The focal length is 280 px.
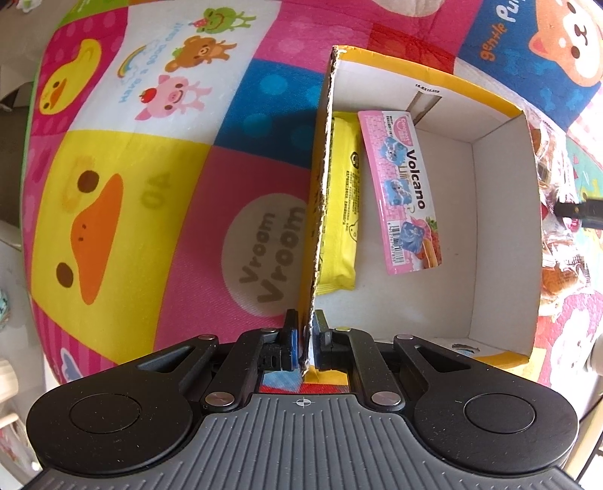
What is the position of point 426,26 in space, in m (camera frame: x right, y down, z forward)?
(0.131, -0.234, 0.208)

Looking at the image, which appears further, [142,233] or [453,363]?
[142,233]

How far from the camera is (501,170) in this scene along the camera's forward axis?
0.572ft

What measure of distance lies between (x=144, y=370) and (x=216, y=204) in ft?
0.508

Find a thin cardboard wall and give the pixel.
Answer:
[320, 196]

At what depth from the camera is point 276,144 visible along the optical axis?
0.692ft

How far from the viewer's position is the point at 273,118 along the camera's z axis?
0.696 feet

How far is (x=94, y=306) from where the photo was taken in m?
0.188

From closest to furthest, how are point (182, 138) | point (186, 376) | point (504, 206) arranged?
point (186, 376)
point (504, 206)
point (182, 138)

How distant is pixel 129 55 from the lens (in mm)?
224

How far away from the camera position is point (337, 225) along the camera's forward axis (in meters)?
0.188

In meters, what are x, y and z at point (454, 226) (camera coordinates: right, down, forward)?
(0.127, -0.018, 0.212)

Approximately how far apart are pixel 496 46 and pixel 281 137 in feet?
0.881

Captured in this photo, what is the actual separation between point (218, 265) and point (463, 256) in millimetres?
196

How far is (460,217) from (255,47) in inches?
9.59

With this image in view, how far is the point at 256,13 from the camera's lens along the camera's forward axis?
22.2 centimetres

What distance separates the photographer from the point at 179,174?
0.203 metres

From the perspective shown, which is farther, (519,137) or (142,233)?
(142,233)
